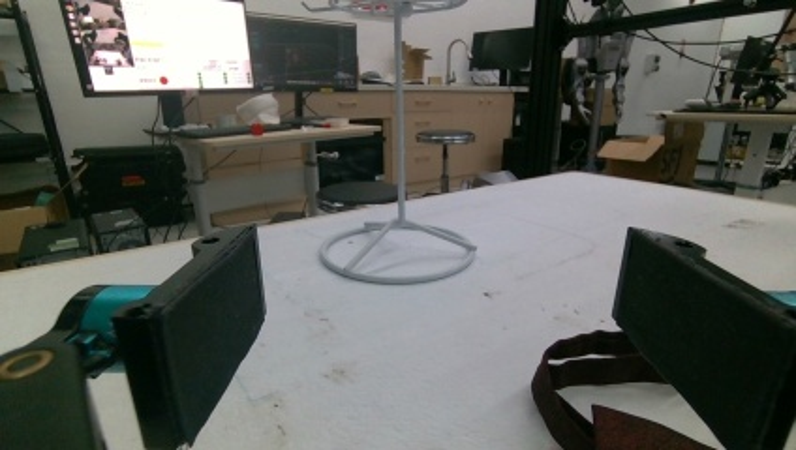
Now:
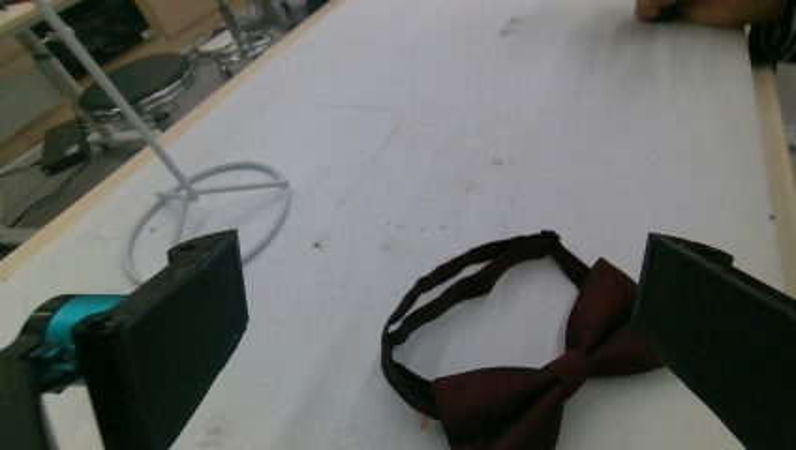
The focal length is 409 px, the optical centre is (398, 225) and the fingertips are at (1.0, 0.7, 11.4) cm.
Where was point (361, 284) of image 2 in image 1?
[523, 332]
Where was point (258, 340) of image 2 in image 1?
[406, 332]
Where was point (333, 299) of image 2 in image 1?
[489, 332]
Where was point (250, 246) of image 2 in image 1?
[422, 275]
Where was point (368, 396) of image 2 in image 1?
[502, 415]
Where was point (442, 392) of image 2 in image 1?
[605, 436]
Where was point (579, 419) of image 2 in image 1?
out of view
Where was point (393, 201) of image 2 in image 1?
[574, 292]
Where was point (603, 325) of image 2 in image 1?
out of view
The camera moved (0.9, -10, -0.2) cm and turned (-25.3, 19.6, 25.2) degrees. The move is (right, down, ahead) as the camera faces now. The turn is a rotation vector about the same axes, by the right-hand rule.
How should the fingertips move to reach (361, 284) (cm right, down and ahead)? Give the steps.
Same point in image 1: (523, 332)
Lens distortion: small
Without the rotation = (523, 332) rotated by (25.3, -19.6, -25.2) degrees = (374, 121)
Disparity in y = 121 - 284 = -163 px
Pixels from centre = 121 - 225 = -104 px
Depth = (focal length * move down - pixels from centre * move ahead) / disparity = (409 * (-10) - (-104) * (-0.2)) / (-163) = (-4090 - 20.8) / (-163) = -4110.8 / (-163) = 25.2 cm
Right of the camera = (x - centre x) * depth / focal length = (361 - 398) * 25.2 / 409 = -2.3 cm
Down from the camera = (y - centre y) * depth / focal length = (284 - 225) * 25.2 / 409 = 3.6 cm
From the fingertips = (right, down, depth) - fingertips = (-2.3, 3.6, 25.2) - (1.0, 0.7, 11.4) = (-3.3, 2.9, 13.8) cm
Is that point where the fingertips would close? no
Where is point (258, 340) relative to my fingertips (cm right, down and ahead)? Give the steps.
Same point in image 1: (406, 332)
Lens distortion: small
Without the rotation = (406, 332) rotated by (25.3, -19.6, -25.2) degrees = (271, 171)
Disparity in y = 171 - 340 = -169 px
Pixels from centre = 171 - 225 = -54 px
Depth = (focal length * move down - pixels from centre * move ahead) / disparity = (409 * (-10) - (-54) * (-0.2)) / (-169) = (-4090 - 10.8) / (-169) = -4100.8 / (-169) = 24.3 cm
Right of the camera = (x - centre x) * depth / focal length = (258 - 398) * 24.3 / 409 = -8.3 cm
Down from the camera = (y - centre y) * depth / focal length = (340 - 225) * 24.3 / 409 = 6.8 cm
From the fingertips = (right, down, depth) - fingertips = (-8.3, 6.8, 24.3) - (1.0, 0.7, 11.4) = (-9.3, 6.1, 12.9) cm
Is that point where the fingertips would close? no
